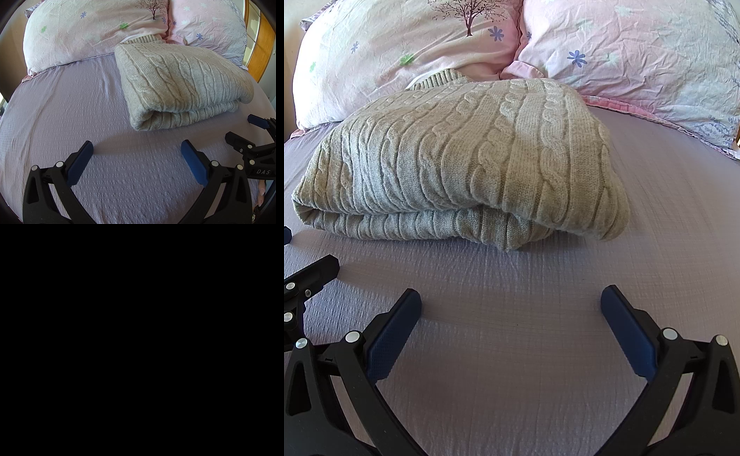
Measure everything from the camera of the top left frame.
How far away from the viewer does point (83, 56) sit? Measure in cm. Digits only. 22.7
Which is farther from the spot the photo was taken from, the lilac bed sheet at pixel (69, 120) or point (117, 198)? lilac bed sheet at pixel (69, 120)
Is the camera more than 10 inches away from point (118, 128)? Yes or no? no
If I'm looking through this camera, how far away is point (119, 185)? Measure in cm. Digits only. 8.4
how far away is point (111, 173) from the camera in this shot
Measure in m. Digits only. 0.091
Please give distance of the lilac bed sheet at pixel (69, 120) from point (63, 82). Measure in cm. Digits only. 11.8
